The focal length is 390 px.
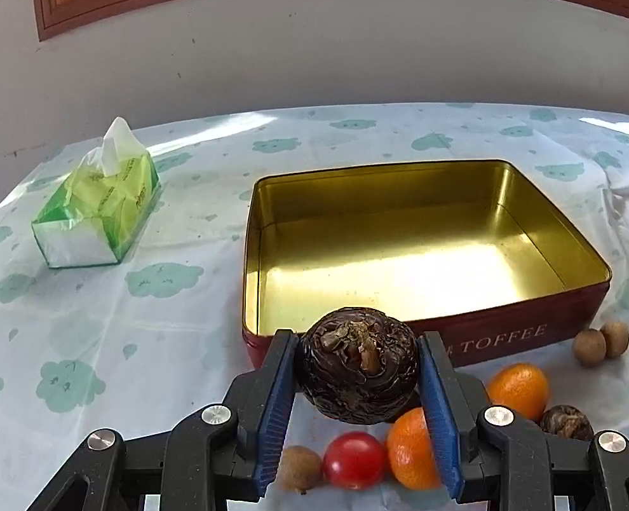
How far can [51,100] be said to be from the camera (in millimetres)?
692

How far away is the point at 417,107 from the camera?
0.59 metres

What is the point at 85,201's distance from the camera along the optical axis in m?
0.31

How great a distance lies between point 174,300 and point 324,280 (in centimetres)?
11.8

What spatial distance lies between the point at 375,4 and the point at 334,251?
1.760 ft

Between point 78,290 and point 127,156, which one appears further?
point 127,156

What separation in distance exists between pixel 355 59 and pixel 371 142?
0.911 ft

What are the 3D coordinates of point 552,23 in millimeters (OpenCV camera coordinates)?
(472, -471, 581)

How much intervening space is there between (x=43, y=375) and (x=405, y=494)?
259mm

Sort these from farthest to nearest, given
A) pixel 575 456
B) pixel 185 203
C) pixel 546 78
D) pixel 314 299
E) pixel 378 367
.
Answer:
pixel 546 78 > pixel 185 203 > pixel 314 299 > pixel 378 367 > pixel 575 456

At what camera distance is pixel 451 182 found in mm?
345

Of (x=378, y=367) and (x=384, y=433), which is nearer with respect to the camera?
(x=378, y=367)

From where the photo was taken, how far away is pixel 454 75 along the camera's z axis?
673 mm

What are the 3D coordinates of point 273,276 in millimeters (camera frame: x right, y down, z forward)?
(-32, 16, 304)

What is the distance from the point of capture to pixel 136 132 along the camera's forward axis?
598mm

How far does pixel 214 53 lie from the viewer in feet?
2.16

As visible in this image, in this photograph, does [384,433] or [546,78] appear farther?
[546,78]

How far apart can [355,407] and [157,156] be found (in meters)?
0.51

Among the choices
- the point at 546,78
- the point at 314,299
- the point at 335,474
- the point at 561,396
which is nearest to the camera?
the point at 335,474

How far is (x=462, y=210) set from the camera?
0.35 m

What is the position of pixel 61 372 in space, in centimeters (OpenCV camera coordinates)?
(-18.9, 8.7, 23.7)

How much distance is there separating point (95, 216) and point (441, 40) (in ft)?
2.15

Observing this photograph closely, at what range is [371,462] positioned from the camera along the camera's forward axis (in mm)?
163
